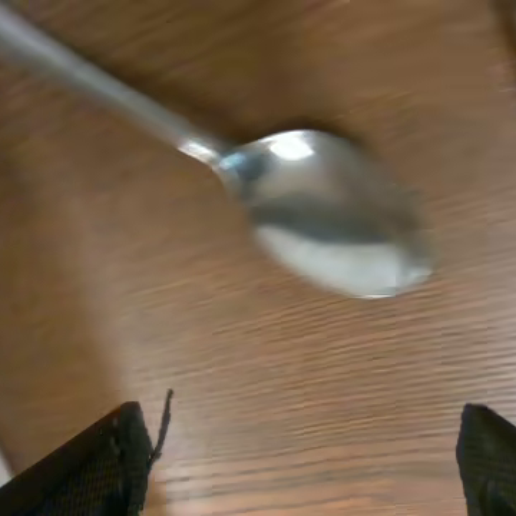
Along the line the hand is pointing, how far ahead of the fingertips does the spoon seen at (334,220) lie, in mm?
Around 65 mm to go.
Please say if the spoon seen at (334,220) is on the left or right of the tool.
Going by the photo, right.
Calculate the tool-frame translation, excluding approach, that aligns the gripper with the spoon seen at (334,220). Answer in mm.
Move 11 mm right and 21 mm up.
